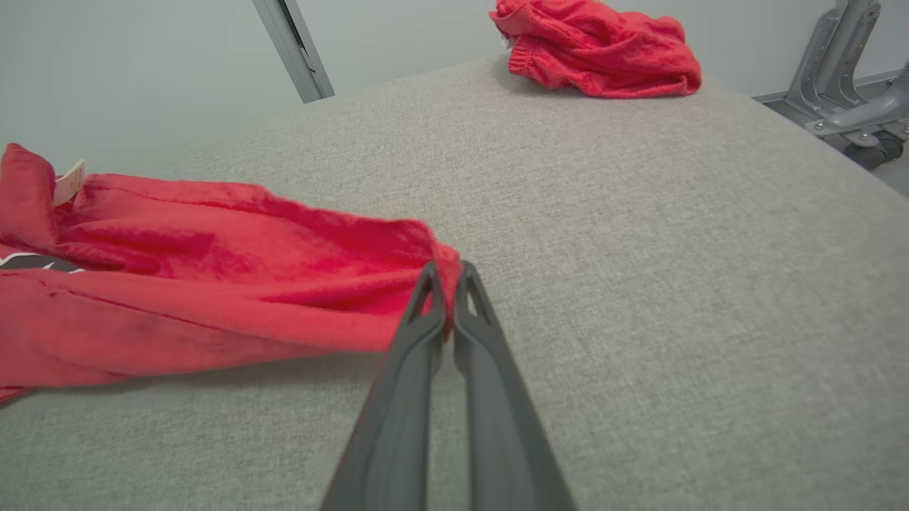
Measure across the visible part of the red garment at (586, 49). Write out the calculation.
Real span: about 12.8 cm
Opposite edges: (513, 49), (689, 49)
Span in pixels = 689 - 513 = 176 px
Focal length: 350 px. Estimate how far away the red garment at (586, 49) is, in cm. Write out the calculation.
Distance = focal length * real span / span in pixels = 350 * 12.8 / 176 = 25.5 cm
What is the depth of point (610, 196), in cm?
18.8
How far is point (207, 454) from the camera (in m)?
0.134
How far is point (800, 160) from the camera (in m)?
0.183
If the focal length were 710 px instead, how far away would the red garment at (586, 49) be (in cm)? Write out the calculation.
Distance = focal length * real span / span in pixels = 710 * 12.8 / 176 = 51.6 cm
